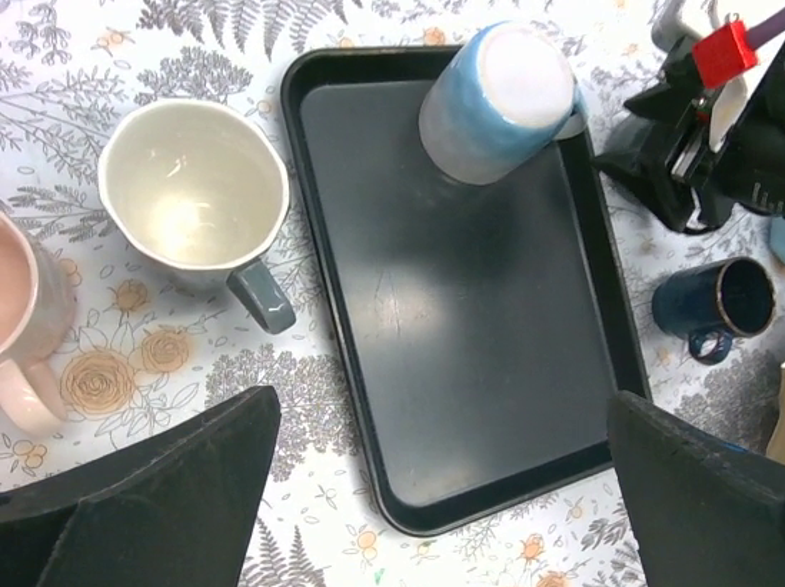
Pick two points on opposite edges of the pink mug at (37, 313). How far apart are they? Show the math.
True size ≈ 9.1 cm
Edges: (37, 243), (37, 436)
Apparent size = 436 - 243 = 193 px
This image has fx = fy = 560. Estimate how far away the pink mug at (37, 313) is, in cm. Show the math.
Depth = focal length × true size / apparent size = 560 × 9.1 / 193 = 26.4 cm
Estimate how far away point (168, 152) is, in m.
0.28
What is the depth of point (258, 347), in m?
0.37
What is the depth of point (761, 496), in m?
0.08
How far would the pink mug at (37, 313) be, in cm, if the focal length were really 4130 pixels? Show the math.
Depth = focal length × true size / apparent size = 4130 × 9.1 / 193 = 194.7 cm
